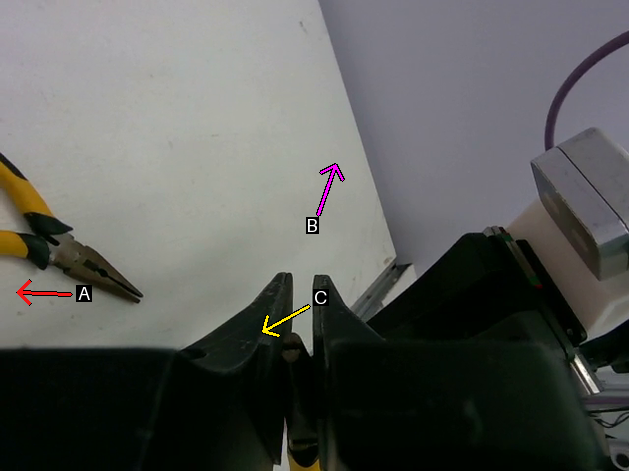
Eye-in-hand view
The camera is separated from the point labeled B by 625 millimeters.
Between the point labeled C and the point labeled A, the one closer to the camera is the point labeled C.
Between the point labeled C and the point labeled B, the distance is 556 millimeters.
